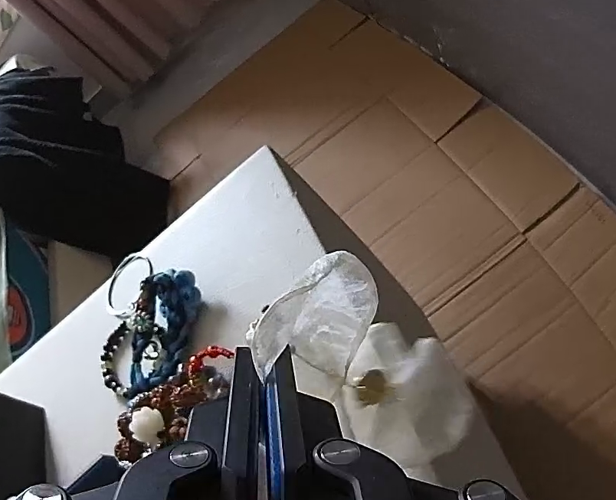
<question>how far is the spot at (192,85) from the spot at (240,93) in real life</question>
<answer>roughly 25.0 centimetres</answer>
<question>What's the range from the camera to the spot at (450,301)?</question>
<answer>roughly 66.4 centimetres</answer>
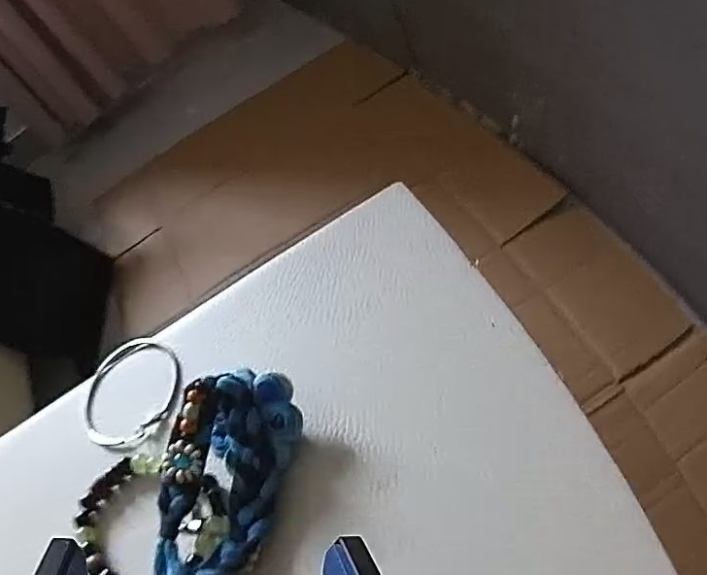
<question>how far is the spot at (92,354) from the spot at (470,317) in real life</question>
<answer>roughly 85.2 centimetres</answer>
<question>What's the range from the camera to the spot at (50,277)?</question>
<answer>roughly 85.5 centimetres</answer>
